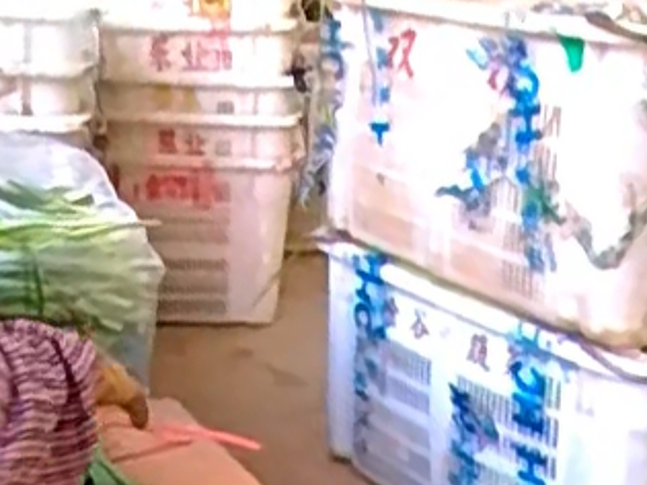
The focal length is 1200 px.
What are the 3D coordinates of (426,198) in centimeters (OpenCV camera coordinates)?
(13.0, -5.6, 151.5)

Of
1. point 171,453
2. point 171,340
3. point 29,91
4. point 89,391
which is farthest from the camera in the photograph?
point 171,340

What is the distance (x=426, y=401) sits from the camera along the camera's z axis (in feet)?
5.298

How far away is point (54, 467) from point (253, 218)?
1.373m

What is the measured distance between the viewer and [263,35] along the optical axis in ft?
6.807

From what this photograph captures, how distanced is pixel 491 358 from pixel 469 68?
0.366 meters

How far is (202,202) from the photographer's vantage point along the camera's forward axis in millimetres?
2172

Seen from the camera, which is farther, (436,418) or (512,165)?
(436,418)

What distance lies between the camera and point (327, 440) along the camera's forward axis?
1831 mm

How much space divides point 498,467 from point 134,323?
0.498 metres

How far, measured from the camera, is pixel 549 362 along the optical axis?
1.423m

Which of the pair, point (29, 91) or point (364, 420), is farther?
point (364, 420)

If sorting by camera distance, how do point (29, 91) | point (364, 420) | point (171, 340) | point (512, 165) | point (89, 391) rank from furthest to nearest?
point (171, 340)
point (364, 420)
point (29, 91)
point (512, 165)
point (89, 391)

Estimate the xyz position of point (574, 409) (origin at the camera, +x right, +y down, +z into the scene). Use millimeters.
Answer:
(296, 198, 1421)

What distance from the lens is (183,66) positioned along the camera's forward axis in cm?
204.3

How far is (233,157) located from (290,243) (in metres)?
0.289

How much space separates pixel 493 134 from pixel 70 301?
1.707 ft

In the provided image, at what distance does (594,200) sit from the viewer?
131.3cm

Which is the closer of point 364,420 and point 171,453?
point 171,453

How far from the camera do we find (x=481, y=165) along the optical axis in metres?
1.409

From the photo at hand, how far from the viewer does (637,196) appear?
1.271 m

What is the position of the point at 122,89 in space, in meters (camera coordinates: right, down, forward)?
(-0.344, -0.262, 2.052)

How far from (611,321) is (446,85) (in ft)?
1.179
